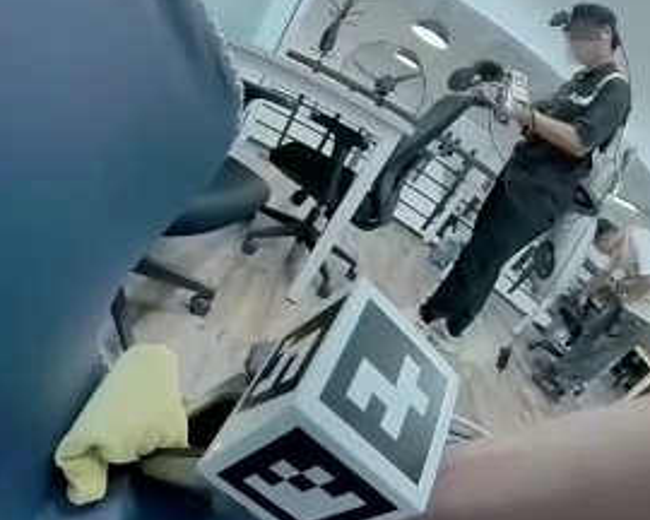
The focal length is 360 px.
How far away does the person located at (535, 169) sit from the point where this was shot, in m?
1.50
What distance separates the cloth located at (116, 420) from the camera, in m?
0.20
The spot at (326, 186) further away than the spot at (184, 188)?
Yep
